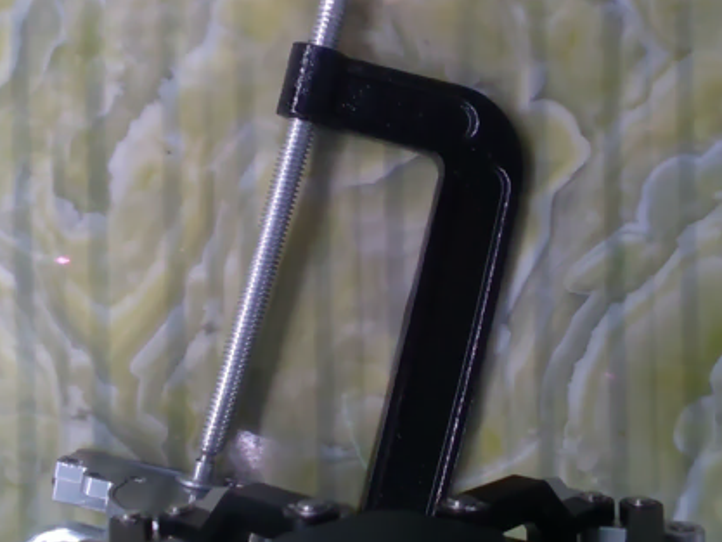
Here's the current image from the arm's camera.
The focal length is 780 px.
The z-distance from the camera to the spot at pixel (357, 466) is seventeen inches.
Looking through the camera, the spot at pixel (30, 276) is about seventeen inches away.
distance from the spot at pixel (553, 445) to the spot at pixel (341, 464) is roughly five inches
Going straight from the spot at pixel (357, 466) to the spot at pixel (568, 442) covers five inches.
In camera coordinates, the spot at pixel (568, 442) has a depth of seventeen inches.
